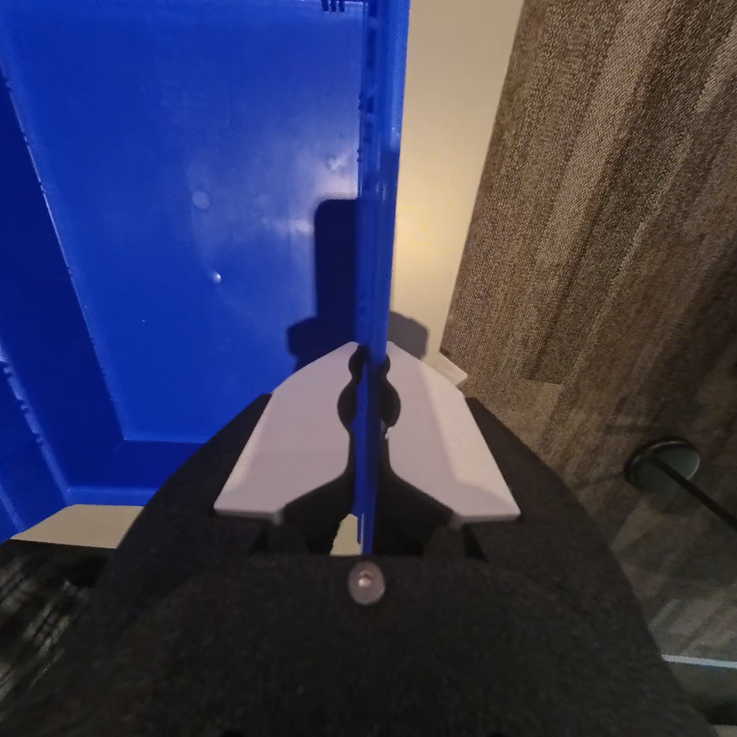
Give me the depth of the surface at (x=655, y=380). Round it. around 41 in
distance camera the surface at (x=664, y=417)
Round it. around 43 in
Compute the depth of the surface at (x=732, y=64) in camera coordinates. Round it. around 28 in
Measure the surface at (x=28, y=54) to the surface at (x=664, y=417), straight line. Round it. around 62 in
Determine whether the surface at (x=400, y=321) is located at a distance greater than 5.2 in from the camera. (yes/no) yes
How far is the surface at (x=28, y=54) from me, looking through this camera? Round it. around 6 in
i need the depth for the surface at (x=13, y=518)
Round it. around 7 in
